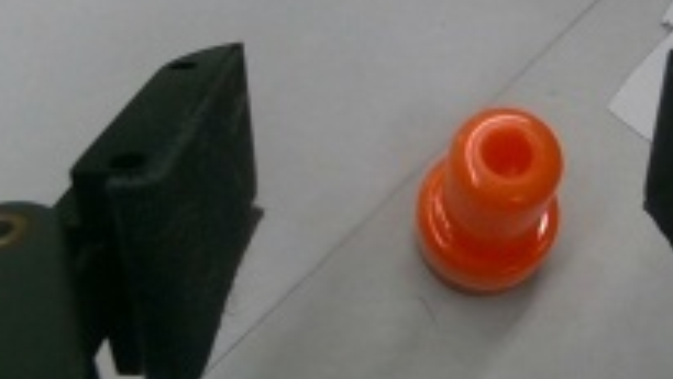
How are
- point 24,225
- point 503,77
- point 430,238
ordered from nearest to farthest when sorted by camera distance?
1. point 24,225
2. point 430,238
3. point 503,77

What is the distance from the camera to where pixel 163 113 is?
0.088 m

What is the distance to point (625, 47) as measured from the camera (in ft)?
0.511

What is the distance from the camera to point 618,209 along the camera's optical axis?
14.1 centimetres

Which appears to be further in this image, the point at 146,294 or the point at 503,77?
the point at 503,77

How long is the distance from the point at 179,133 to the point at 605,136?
99 millimetres

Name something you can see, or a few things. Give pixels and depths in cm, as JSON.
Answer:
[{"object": "orange stamp", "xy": [493, 202], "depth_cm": 10.7}]

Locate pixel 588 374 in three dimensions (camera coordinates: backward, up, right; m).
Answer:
(-0.128, -0.034, 0.046)

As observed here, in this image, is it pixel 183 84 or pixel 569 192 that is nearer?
pixel 183 84

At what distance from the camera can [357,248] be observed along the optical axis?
0.141 m

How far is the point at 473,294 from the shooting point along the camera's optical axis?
5.35 inches

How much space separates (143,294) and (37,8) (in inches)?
4.51

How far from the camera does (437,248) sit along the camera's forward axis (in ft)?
0.419

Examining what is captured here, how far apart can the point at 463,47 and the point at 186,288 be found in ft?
0.324

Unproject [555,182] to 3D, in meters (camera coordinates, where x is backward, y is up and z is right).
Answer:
(-0.108, 0.001, 0.034)

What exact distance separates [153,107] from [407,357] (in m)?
0.069

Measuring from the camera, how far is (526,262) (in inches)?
4.94

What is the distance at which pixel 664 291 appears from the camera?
5.25 inches
